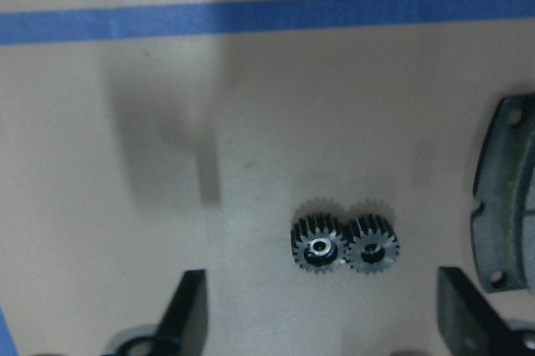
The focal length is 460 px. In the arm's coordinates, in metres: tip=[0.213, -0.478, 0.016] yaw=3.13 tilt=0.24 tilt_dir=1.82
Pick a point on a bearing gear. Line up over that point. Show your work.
Bearing gear: pixel (319, 259)
Spot straight below the gripper: (314, 255)
Gap right in the picture ≈ 0.002 m
Gap up in the picture ≈ -0.003 m
Picture right, in the arm's axes = (cos(yaw), sin(yaw)) = (cos(3.13), sin(3.13)) = (-1.000, 0.012)
Picture up, in the arm's axes = (-sin(yaw), cos(yaw)) = (-0.012, -1.000)
Move = gap right × picture right + gap up × picture up = 0.002 × (-1.000, 0.012) + (-0.003) × (-0.012, -1.000) = (-0.002, 0.003) m
Target = tip + move = (0.213, -0.478) + (-0.002, 0.003) = (0.211, -0.475) m
Distance to move = √((-0.002)² + 0.003²) = 0.004 m
Lined up before the move (within 0.02 m)? 0.004 < 0.02, so yes
